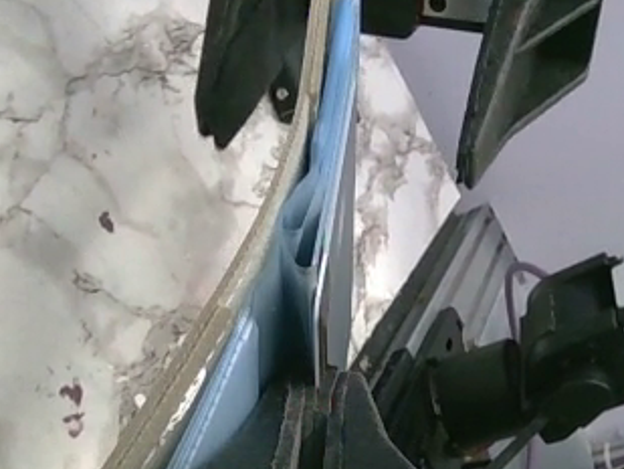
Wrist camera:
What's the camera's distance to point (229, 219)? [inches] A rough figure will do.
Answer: 16
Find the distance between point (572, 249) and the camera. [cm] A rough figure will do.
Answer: 77
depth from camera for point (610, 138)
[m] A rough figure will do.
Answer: 0.72
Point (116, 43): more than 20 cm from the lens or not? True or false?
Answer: true
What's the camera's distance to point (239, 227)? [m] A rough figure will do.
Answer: 0.42
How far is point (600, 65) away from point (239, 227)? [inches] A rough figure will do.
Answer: 17
